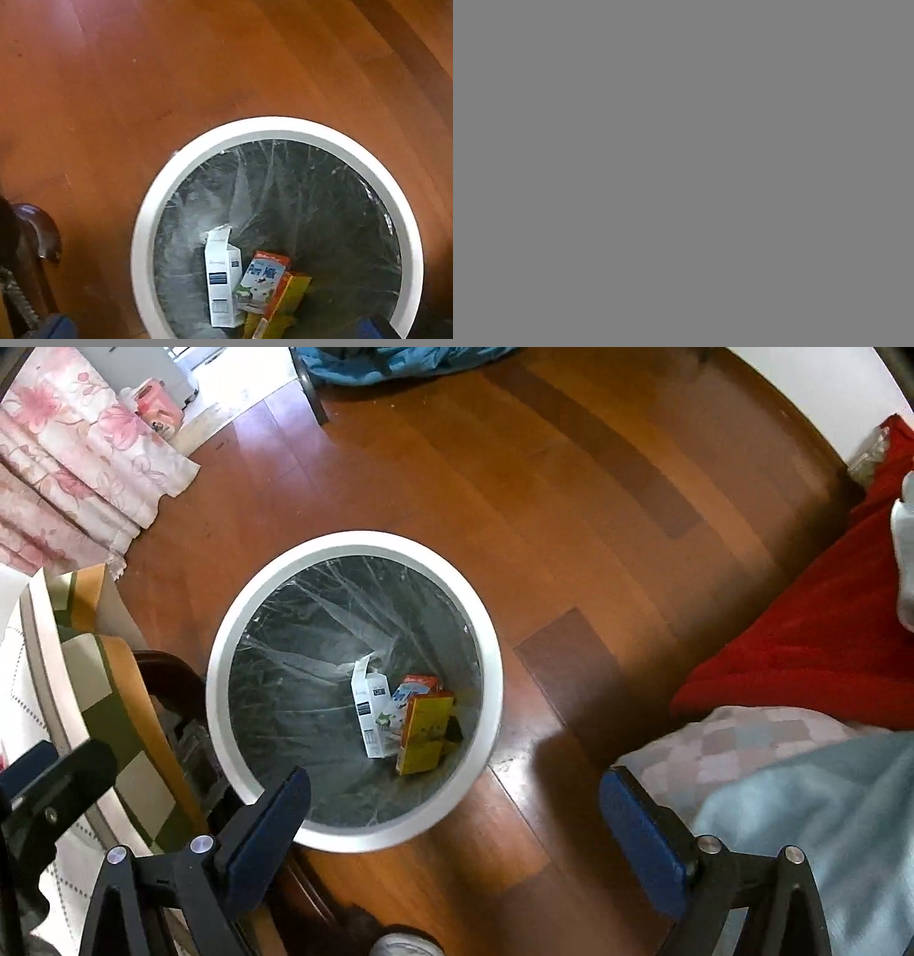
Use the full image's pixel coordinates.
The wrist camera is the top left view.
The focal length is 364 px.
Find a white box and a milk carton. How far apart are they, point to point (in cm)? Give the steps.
White box: at (222, 285), depth ≈ 46.7 cm
Milk carton: at (262, 279), depth ≈ 46.1 cm
Offset across the image ≈ 5.2 cm
Depth offset = 46.7 − 46.1 = 0.6 cm
Total distance = √(offset across the image² + depth offset²) = √(5.2² + 0.6²) = 5.2 cm
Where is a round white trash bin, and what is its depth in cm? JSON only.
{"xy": [410, 238], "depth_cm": 28.9}
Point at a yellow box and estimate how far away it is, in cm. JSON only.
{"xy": [279, 303], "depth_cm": 42.3}
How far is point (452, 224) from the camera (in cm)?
59.1
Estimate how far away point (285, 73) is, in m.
0.650
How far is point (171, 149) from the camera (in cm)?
59.2
